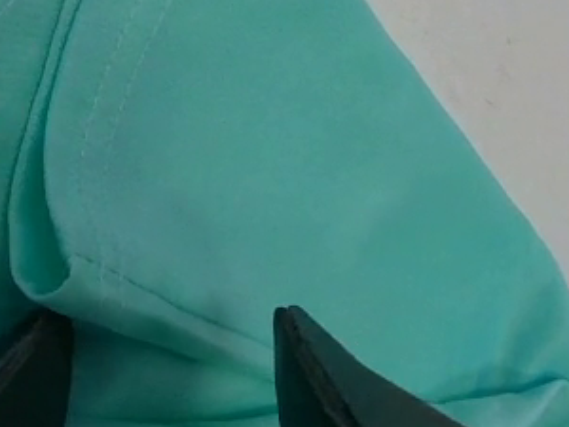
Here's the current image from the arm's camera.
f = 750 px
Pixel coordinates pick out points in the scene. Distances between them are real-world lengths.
Q1. how far between pixel (374, 388) and pixel (330, 55)
A1. Approx. 11.5 centimeters

Q2. Find the distance between pixel (264, 160) and pixel (389, 226).
A2. Approx. 5.3 centimeters

Q3. whats closer to the camera pixel (330, 55) or pixel (158, 226)
A3. Pixel (158, 226)

Q4. Distance of pixel (374, 388) from the lens?
A4. Approx. 9.9 centimeters

Q5. What's nearer the camera in this picture, pixel (264, 160) or pixel (4, 196)?
A5. Pixel (4, 196)

Q6. Would you say pixel (389, 226) lies more than 29 centimeters from where the camera is? Yes or no?
A6. No

Q7. I need to know if pixel (253, 29) is closer than 40 centimeters to the camera. Yes or no?
A7. Yes

